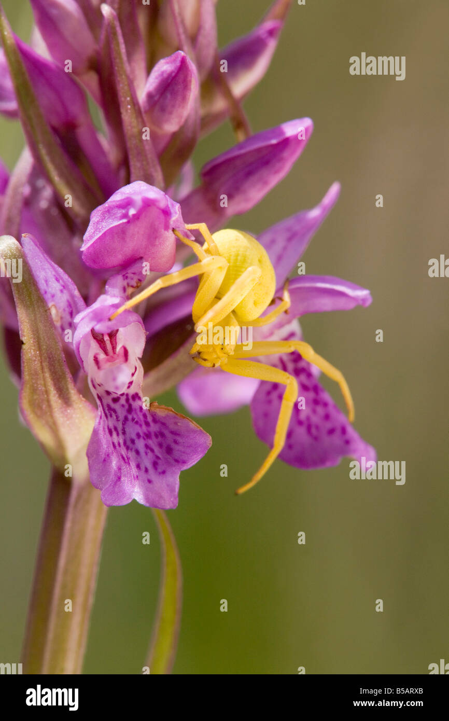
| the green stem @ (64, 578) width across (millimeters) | 4 |
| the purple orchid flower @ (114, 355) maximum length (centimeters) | 1.8 |
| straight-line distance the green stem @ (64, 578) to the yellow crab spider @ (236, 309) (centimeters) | 2.1 |
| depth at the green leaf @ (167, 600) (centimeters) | 8.6 |
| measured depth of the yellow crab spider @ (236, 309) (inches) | 3.2 |
